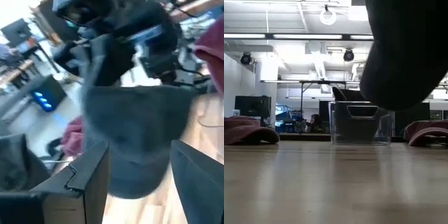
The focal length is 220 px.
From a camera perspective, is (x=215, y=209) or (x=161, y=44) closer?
(x=215, y=209)

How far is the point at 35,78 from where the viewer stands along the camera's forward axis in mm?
3622

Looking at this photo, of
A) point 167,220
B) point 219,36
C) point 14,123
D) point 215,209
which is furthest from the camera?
point 14,123

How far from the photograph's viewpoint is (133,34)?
24.7 centimetres

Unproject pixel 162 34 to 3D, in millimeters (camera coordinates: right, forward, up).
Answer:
(55, 232, 85)

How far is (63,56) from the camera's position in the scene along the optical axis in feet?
1.039

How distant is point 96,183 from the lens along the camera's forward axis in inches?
3.02

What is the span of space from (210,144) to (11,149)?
19.88 inches

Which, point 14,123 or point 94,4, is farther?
point 14,123

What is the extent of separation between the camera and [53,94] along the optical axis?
3670mm

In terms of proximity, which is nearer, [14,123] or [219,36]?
[219,36]

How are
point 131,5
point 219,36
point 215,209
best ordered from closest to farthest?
point 215,209 → point 131,5 → point 219,36

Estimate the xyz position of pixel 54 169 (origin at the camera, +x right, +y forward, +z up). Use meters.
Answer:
(-0.186, 0.720, -0.187)

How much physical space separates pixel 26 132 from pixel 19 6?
83.03 inches

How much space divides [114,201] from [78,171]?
457 millimetres

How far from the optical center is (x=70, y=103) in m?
3.560

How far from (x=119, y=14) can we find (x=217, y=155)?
348mm

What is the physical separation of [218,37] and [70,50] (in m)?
0.332

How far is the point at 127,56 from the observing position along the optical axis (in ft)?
0.846

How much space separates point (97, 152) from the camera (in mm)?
89

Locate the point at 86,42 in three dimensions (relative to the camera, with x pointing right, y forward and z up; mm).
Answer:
(-33, 282, 89)

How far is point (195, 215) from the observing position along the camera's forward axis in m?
0.076

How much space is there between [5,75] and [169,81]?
325.3 centimetres
